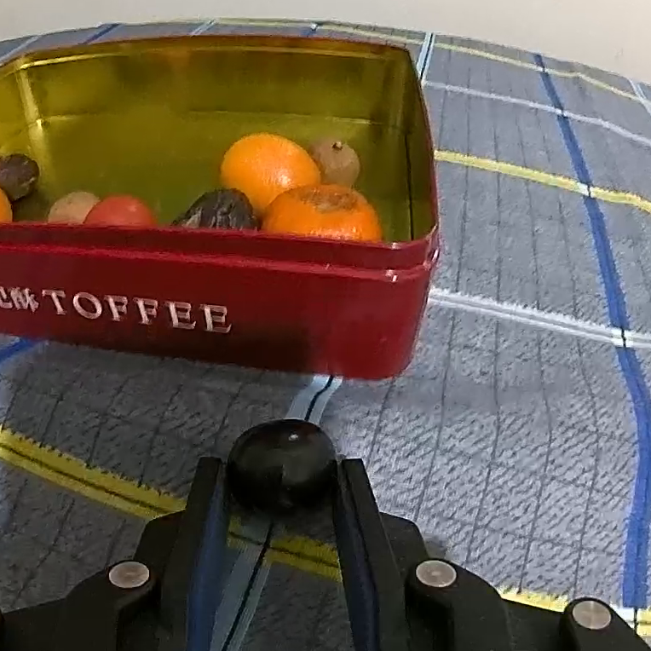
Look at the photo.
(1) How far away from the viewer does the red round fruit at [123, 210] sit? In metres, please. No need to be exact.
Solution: 0.17 m
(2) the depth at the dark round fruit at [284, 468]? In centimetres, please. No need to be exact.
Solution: 11 cm
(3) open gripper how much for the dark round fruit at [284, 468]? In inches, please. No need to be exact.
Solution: 1 in
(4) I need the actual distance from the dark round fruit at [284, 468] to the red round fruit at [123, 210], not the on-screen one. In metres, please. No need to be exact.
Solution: 0.11 m
